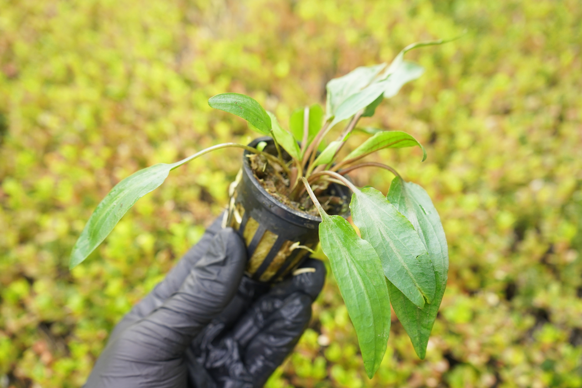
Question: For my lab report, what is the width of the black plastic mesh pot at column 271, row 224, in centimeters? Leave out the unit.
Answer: 5.2

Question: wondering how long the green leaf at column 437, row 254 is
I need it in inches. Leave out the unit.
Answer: 2.6

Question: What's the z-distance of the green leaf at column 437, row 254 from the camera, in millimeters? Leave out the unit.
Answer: 145

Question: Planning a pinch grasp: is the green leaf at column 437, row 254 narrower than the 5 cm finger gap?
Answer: yes

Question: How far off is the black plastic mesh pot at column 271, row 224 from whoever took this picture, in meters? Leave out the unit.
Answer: 0.165

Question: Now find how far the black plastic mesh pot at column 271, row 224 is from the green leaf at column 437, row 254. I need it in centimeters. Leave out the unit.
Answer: 6.7

